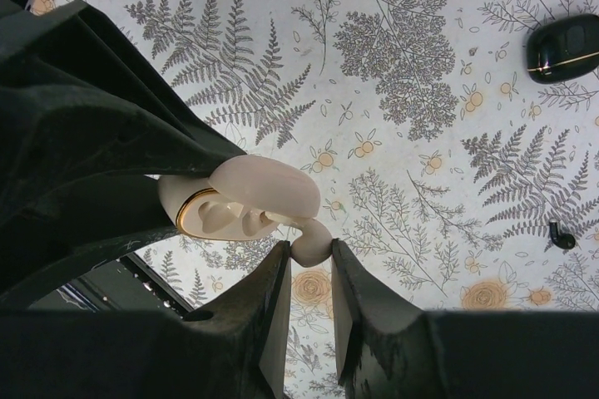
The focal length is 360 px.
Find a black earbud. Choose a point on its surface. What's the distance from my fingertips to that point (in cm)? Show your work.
Where the fingertips would meet: pixel (310, 247), depth ~ 14.9 cm
Black earbud: pixel (562, 238), depth ~ 32.5 cm
Ahead = object depth - fingertip depth = 32.5 - 14.9 = 17.6 cm
Right of the fingertips ~ 22.9 cm
Down from the fingertips ~ 1.4 cm
Straight-line distance = sqrt(ahead**2 + right**2 + down**2) = sqrt(17.6**2 + 22.9**2 + 1.4**2) = 28.9 cm
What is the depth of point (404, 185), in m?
0.317
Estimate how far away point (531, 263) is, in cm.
34.3
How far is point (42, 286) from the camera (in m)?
0.093
